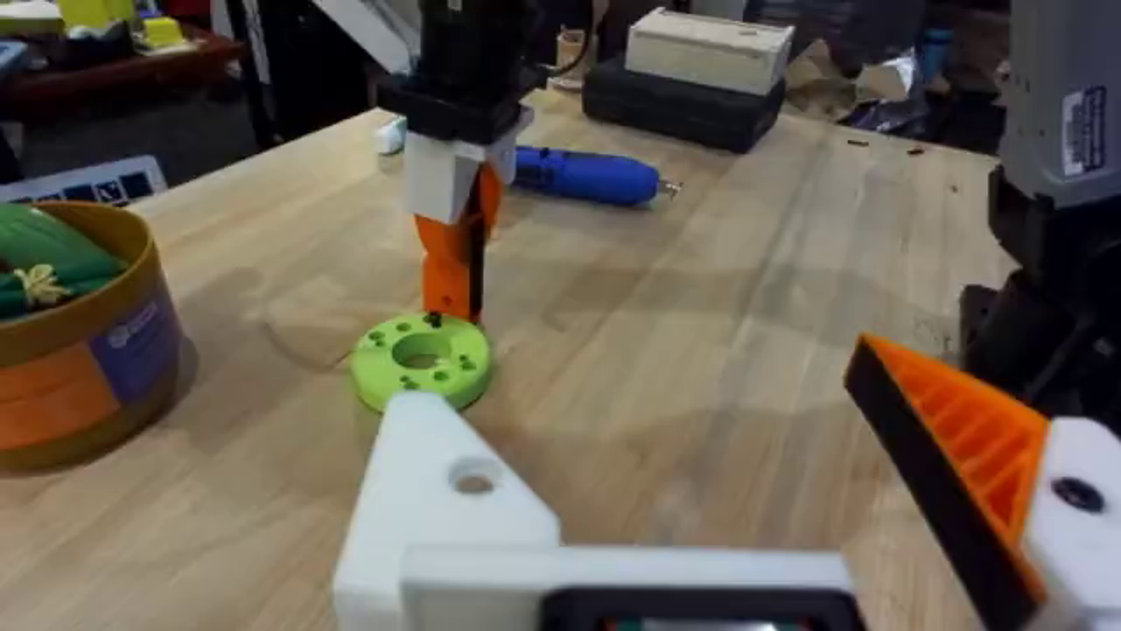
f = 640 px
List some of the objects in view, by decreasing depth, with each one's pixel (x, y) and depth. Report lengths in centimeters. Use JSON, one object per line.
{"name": "yellow box", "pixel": [160, 32], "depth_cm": 138.2}
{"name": "white box", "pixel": [750, 58], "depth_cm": 75.2}
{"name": "black case", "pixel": [734, 121], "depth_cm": 75.1}
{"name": "blue screwdriver", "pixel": [545, 170], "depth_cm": 63.4}
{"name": "green bag", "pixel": [44, 262], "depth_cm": 35.2}
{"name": "brown round container", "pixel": [79, 377], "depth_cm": 32.3}

